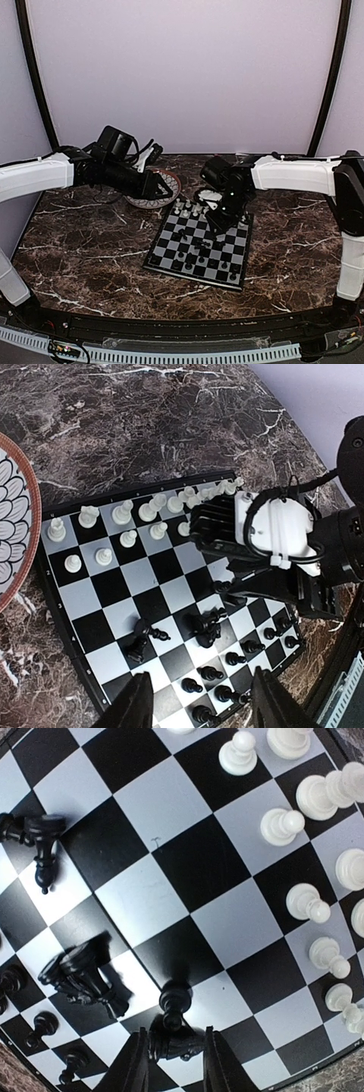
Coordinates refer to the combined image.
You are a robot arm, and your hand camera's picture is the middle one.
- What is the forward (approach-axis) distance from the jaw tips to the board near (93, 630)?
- 0.11 m
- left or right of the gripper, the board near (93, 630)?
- left
